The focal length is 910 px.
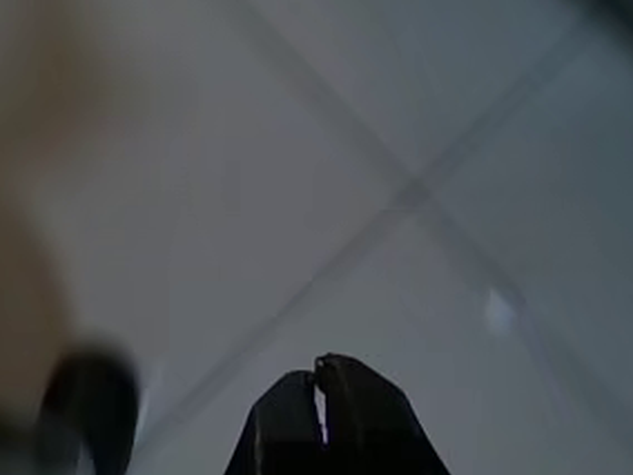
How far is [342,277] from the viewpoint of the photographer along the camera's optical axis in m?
0.611

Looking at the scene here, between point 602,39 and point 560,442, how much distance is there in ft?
0.900

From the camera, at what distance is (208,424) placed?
23.65 inches

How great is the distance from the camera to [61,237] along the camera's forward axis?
59.8 cm

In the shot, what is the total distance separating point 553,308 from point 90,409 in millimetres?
315

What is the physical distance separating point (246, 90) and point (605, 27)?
0.814ft

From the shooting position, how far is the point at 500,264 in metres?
0.619

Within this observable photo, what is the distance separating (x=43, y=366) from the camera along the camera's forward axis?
59.5cm

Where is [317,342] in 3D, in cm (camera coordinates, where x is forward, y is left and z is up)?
(60.8, 0.0, -7.0)

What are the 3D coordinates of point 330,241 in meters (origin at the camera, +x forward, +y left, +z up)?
(0.611, -0.009, -0.003)

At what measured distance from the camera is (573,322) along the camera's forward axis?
24.50 inches

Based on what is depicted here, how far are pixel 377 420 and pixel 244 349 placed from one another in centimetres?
52.5

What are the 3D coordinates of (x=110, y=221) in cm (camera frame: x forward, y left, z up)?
(60.1, 14.0, 1.0)

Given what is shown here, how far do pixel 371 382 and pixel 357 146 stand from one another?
52.9 cm

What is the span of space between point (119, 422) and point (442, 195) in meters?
0.263

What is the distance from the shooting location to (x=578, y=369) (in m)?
0.622

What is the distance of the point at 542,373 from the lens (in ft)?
2.032

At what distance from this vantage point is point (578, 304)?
623 mm
